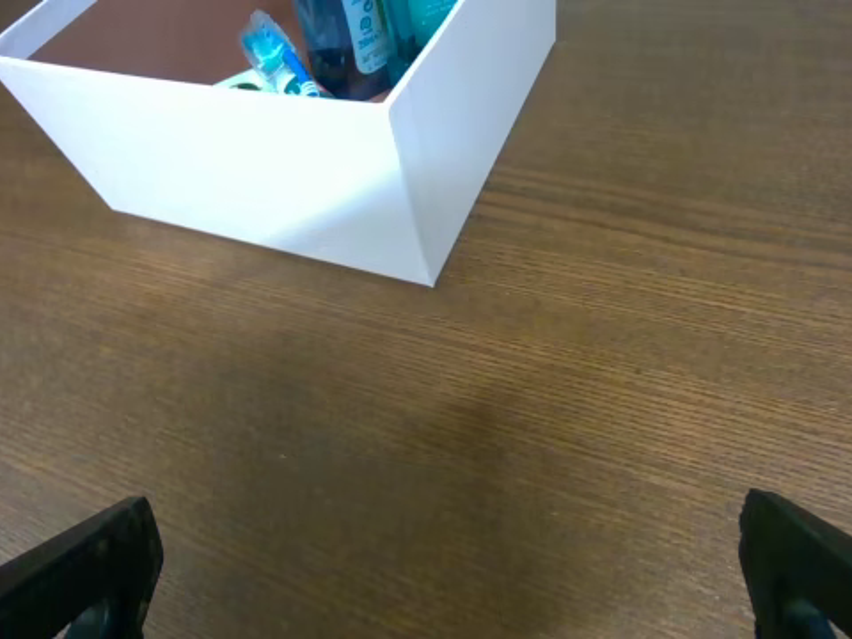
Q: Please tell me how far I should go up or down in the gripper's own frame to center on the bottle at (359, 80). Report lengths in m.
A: 0.058 m up.
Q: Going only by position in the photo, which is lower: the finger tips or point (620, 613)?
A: Point (620, 613).
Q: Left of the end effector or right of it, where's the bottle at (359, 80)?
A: Left.
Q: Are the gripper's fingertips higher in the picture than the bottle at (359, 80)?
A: No.
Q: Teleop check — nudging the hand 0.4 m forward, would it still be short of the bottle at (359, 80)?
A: No.
